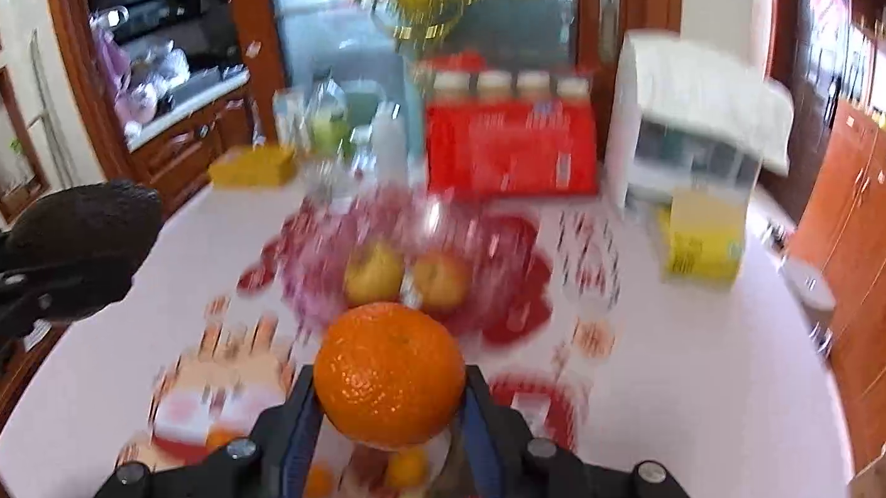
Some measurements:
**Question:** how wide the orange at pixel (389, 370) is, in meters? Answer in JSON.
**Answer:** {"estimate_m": 0.043}

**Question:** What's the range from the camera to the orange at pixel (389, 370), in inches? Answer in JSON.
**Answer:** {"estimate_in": 4.0}

